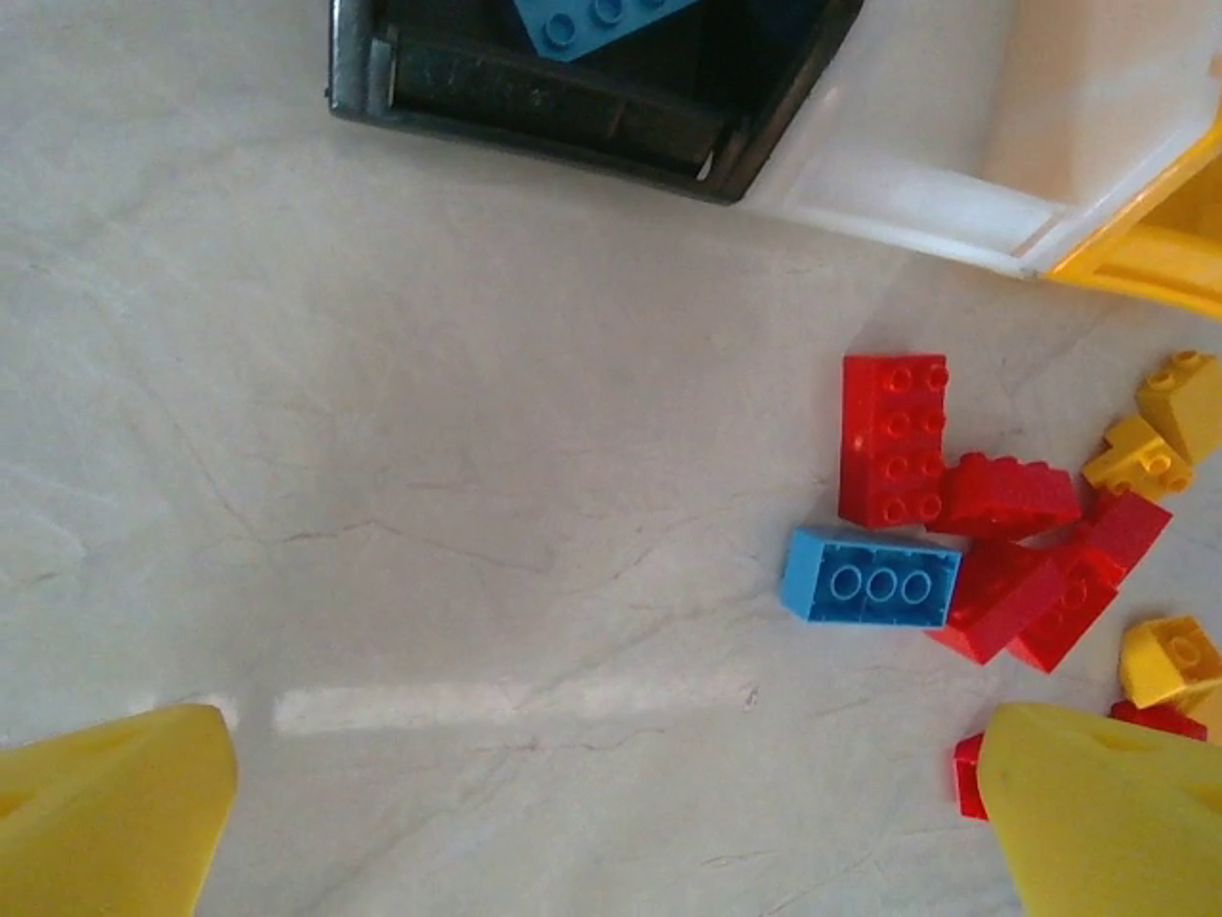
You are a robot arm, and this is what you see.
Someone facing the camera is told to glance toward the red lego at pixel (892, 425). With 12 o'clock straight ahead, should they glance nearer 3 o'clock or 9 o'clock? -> 9 o'clock
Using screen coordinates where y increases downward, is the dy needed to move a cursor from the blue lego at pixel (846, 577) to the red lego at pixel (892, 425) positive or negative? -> Negative
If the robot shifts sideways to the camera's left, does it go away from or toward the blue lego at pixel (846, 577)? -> Away from
